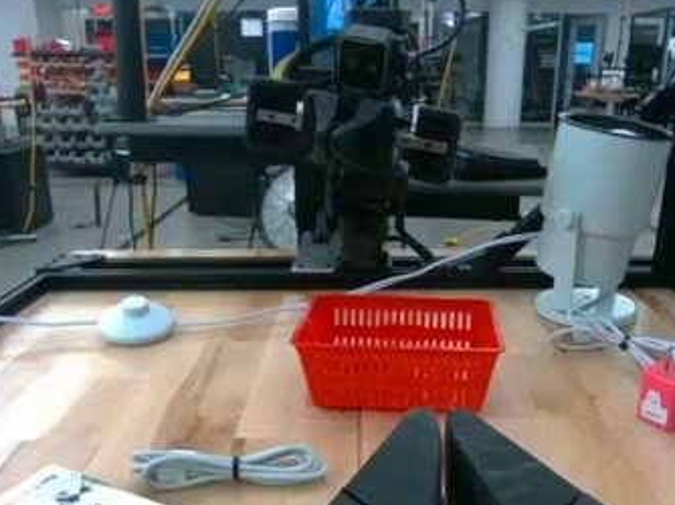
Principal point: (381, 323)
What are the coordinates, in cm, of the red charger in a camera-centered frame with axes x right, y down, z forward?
21.1, 4.3, 47.8
